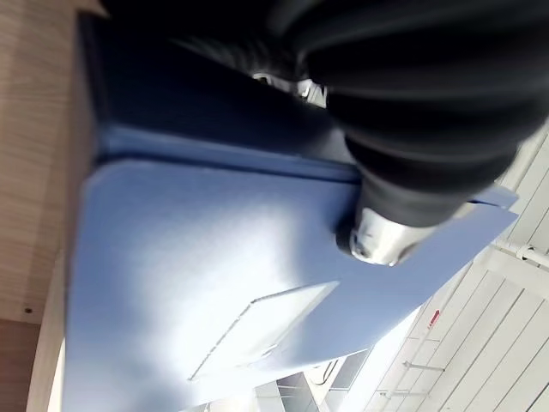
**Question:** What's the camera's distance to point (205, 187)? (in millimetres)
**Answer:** 59 mm

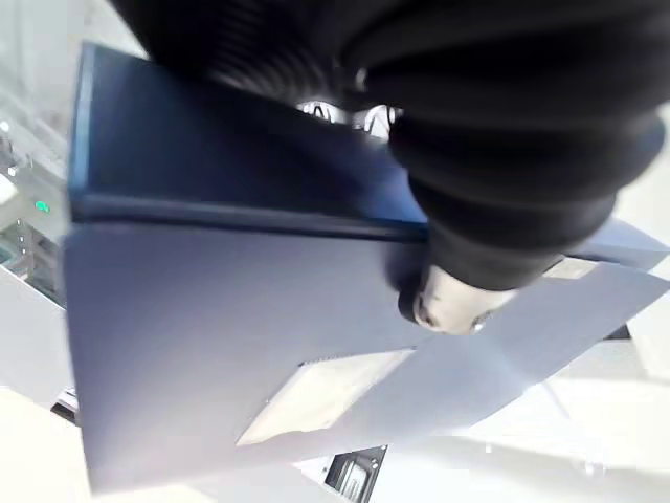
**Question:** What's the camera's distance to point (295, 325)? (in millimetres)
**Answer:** 94 mm

